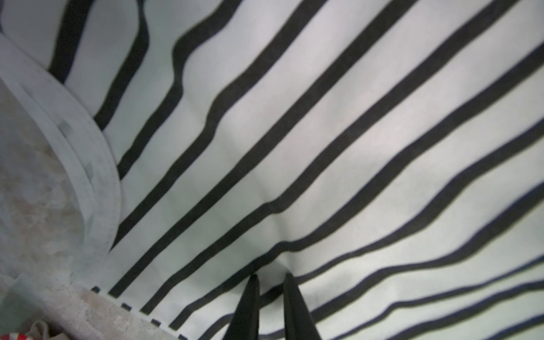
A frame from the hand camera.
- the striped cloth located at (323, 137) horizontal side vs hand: right
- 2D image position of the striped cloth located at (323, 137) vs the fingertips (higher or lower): higher
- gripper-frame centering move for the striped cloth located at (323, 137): right by 2.2 cm, then up by 6.7 cm
